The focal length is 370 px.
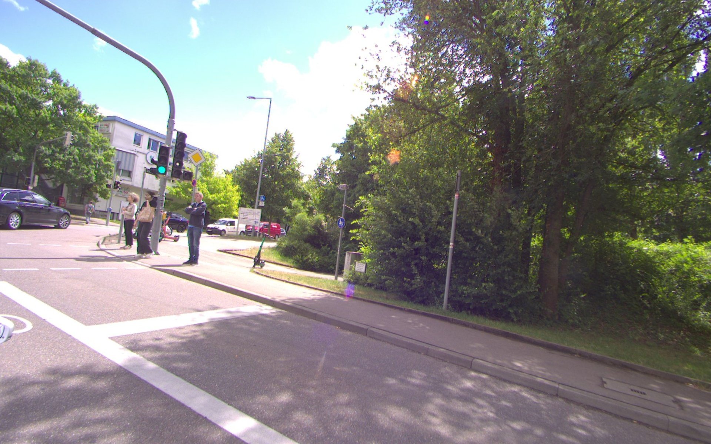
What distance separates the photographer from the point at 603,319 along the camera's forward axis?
31.7 ft

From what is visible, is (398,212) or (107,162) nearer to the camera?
(398,212)

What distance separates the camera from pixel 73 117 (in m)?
30.1

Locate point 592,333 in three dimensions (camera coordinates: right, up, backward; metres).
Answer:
(5.45, -2.28, -8.47)

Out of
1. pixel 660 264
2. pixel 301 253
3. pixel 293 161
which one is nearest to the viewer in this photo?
pixel 660 264

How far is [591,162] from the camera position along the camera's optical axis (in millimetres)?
7362

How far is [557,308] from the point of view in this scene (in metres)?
9.02

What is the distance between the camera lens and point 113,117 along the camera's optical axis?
38.9 meters

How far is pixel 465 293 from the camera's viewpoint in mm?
7984

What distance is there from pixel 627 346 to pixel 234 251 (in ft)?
51.6

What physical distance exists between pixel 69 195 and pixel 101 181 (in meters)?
12.6

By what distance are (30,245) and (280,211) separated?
1788 cm

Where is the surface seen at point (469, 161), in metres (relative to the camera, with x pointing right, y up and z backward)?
(3.38, 2.05, -11.02)

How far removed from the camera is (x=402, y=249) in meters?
8.98

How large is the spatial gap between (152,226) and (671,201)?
14.5 m

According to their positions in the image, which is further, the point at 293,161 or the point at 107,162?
the point at 107,162

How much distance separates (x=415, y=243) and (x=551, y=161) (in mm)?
3449

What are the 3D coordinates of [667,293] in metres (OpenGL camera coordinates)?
(8.29, -1.60, -9.78)

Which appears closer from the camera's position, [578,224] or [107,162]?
[578,224]

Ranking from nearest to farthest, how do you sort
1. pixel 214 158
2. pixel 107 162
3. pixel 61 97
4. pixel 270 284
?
pixel 270 284, pixel 61 97, pixel 107 162, pixel 214 158

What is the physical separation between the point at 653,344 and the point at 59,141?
1514 inches

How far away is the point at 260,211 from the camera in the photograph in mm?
25996

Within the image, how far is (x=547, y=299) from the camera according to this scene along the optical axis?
29.9 ft
